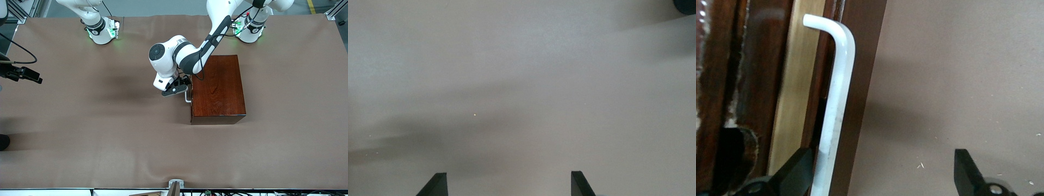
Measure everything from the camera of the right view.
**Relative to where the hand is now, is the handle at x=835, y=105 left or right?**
Left, no doubt.

